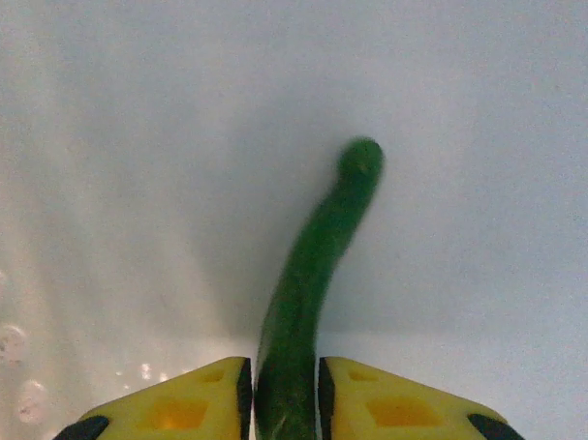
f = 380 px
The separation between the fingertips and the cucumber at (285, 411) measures 1.2 cm.
